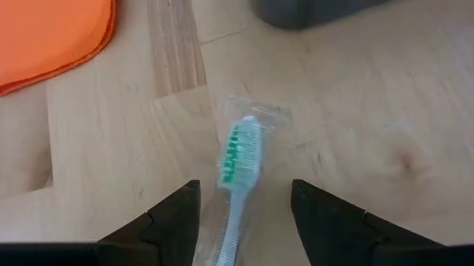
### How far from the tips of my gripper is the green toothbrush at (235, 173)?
0.8 cm

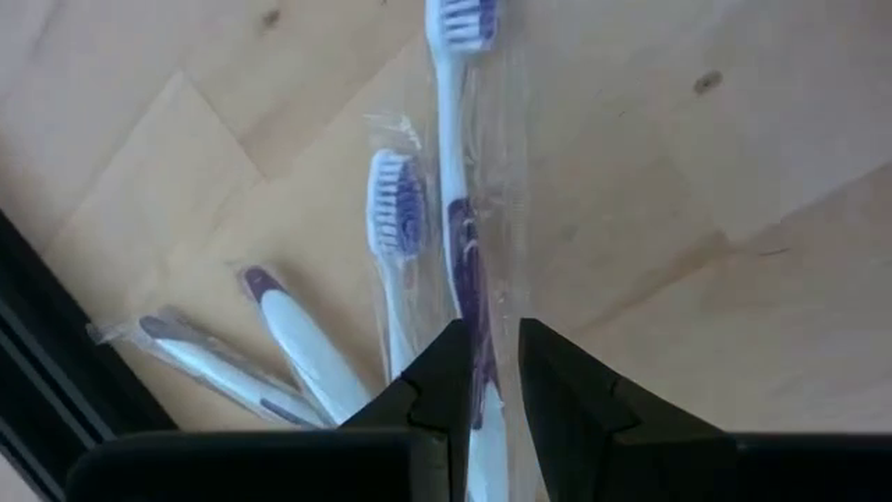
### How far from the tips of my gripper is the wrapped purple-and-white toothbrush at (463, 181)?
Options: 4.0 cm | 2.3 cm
4.0 cm

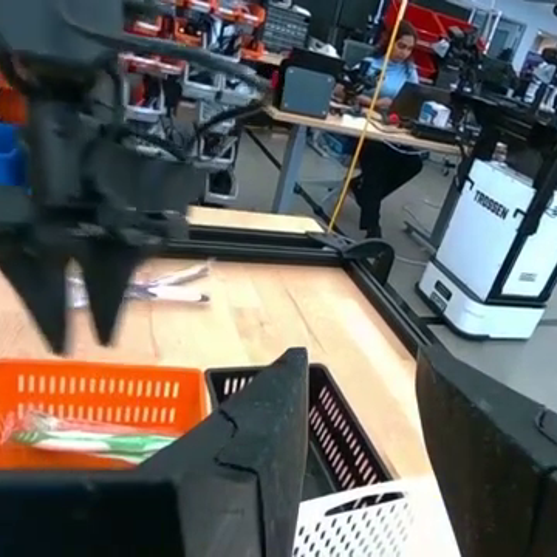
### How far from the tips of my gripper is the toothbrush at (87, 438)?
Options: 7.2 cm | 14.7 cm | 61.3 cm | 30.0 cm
30.0 cm

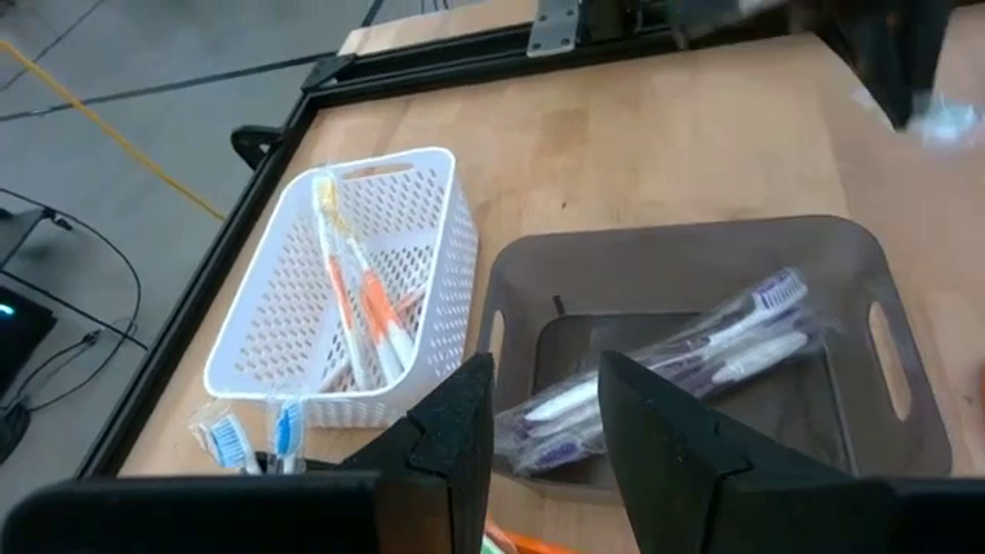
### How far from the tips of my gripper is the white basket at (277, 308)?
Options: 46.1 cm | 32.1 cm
32.1 cm

